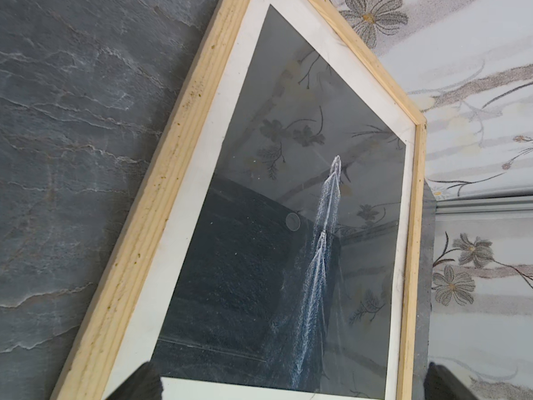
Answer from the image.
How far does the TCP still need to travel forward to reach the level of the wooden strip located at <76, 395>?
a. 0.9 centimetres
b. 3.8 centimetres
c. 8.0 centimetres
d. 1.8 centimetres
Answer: b.
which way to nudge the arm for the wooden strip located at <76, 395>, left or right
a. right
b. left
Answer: b.
